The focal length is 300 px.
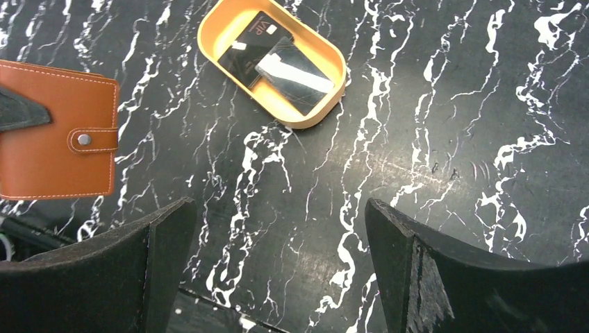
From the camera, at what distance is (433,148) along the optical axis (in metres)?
0.339

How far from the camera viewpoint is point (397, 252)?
0.102 m

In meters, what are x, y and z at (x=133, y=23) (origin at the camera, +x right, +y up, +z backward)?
(-0.239, 0.216, -0.442)

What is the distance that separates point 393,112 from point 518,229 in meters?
0.181

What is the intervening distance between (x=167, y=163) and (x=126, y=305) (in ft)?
1.137

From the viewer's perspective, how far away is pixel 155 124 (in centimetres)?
41.4

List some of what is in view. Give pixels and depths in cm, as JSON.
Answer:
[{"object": "tan tray", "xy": [204, 43], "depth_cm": 37.3}]

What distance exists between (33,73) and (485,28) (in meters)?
0.440

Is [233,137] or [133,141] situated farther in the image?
[133,141]

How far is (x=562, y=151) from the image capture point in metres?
0.313

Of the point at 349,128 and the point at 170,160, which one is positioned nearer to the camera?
the point at 349,128

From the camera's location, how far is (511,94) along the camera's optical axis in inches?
12.97

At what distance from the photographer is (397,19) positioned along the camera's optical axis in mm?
364

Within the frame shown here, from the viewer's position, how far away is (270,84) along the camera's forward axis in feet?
1.236

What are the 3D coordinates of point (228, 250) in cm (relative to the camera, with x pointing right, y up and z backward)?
(-8.2, -10.1, -37.3)

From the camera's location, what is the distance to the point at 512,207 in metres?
0.316

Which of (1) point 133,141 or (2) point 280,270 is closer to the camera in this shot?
(2) point 280,270

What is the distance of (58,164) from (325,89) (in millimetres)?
275
